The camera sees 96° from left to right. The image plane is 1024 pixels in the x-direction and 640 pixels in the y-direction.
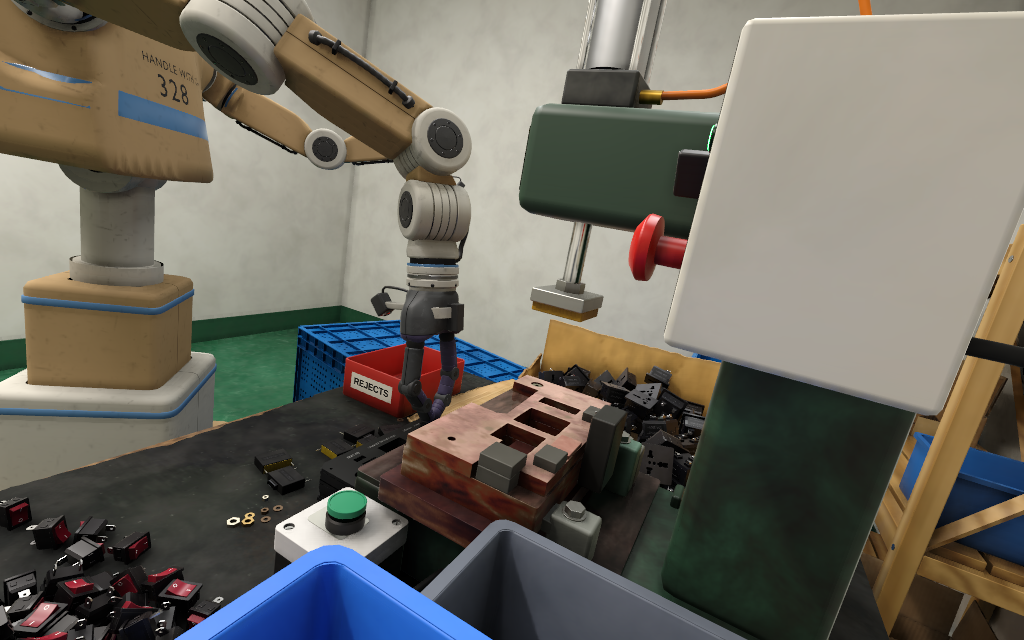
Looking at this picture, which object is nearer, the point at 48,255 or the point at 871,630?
the point at 871,630

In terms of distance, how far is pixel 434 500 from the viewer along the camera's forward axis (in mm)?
349

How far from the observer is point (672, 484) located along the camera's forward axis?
0.564 meters

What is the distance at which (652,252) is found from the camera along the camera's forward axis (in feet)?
0.805

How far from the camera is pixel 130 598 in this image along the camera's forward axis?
1.013ft

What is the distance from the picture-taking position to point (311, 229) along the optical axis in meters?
3.304

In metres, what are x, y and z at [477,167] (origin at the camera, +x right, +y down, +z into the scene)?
(-0.226, -0.999, 3.008)

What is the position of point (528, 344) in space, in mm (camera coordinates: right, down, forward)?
(107, 159, 2978)

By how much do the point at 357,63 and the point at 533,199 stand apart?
248 mm

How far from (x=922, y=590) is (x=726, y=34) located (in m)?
2.378

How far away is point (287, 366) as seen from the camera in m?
2.680

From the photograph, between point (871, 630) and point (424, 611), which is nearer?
point (424, 611)

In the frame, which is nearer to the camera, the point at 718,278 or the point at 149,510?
the point at 718,278

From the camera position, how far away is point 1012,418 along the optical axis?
3.849 ft

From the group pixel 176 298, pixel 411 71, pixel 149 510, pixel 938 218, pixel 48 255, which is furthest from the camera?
pixel 411 71

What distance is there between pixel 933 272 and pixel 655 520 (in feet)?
1.073

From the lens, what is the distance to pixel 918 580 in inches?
40.70

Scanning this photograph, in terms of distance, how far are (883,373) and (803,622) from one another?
0.216 meters

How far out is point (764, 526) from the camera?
29.6 centimetres

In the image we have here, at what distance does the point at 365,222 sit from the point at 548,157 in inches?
134.62

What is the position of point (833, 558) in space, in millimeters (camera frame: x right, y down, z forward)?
(196, 145, 280)

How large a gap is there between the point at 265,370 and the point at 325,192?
1425mm

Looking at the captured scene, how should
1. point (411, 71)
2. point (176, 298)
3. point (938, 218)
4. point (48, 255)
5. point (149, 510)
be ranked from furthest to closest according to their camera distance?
point (411, 71) > point (48, 255) > point (176, 298) > point (149, 510) > point (938, 218)
